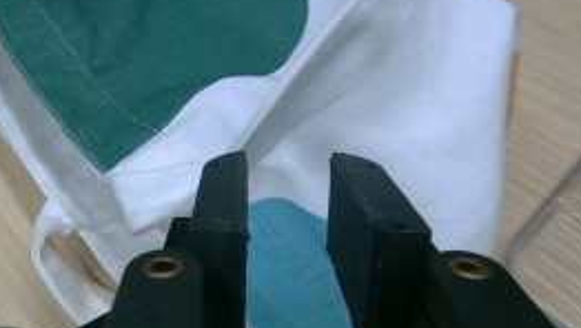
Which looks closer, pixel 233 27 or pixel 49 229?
pixel 49 229

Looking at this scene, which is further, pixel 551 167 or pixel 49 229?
pixel 551 167

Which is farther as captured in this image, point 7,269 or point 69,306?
point 7,269

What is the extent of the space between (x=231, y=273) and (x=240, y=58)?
15.9cm

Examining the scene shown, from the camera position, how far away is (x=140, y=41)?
23.3cm

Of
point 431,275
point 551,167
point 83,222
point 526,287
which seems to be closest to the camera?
point 431,275

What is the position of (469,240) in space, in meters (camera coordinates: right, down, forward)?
(0.052, 0.022, 0.147)

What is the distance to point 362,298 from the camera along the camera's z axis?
0.085 meters

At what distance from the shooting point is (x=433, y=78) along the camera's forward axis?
0.173 metres

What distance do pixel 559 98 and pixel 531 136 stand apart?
0.123ft

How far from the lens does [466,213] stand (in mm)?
149

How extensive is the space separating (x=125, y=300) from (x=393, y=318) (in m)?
0.044

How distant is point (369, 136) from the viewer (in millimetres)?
170

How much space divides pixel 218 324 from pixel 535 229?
0.637ft

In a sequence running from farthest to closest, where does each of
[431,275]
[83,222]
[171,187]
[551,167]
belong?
[551,167] → [83,222] → [171,187] → [431,275]

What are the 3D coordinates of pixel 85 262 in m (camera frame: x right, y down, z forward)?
(-0.089, 0.043, 0.202)

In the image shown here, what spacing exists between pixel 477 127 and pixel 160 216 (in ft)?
0.358

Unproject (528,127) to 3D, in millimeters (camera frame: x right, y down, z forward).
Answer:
(125, -19, 265)

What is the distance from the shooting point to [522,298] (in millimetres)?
69

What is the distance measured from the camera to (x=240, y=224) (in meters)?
0.078

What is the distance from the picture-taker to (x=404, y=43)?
0.176 metres

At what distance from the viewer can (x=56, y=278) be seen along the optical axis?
0.185 metres

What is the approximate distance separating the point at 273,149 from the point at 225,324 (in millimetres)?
108
